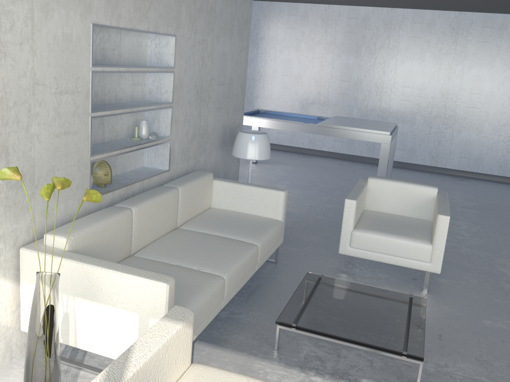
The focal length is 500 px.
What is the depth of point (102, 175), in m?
3.11
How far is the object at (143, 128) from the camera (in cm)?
355.0
